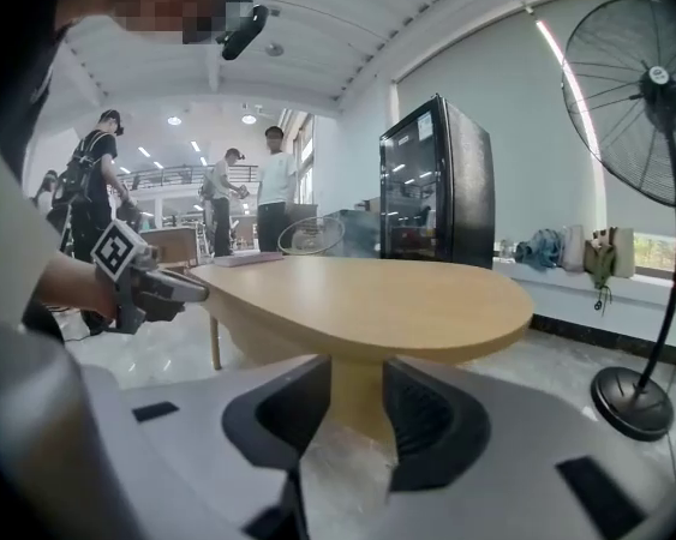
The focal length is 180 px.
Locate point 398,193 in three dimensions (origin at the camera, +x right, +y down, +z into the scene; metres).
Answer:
(0.258, -0.334, 0.726)

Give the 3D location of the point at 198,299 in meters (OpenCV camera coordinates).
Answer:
(-0.214, 0.045, 0.245)

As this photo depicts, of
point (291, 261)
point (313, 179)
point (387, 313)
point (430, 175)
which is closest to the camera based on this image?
point (387, 313)

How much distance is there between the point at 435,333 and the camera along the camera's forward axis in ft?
0.439

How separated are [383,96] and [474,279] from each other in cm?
250.7

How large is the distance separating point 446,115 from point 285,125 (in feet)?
24.504

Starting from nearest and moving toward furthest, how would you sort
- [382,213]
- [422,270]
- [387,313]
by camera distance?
[387,313] → [422,270] → [382,213]

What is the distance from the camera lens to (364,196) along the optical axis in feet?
7.224

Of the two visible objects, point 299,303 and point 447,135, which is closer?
point 299,303

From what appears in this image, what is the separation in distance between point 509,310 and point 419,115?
0.756 meters

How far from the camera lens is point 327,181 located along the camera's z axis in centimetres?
321.4

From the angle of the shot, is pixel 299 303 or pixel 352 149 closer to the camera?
pixel 299 303

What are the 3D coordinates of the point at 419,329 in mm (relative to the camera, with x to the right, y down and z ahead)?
(70, 52, 144)

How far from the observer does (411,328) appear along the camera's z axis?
14.7 centimetres

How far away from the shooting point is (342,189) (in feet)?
8.845

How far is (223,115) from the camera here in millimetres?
4634

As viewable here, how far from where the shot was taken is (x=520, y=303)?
15.9 cm

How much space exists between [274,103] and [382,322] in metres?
3.392

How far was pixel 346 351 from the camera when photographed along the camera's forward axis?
141mm

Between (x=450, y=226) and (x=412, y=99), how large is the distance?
6.848 feet

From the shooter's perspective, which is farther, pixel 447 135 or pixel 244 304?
pixel 447 135

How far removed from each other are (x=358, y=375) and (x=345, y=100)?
140.00 inches

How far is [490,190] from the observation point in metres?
0.607
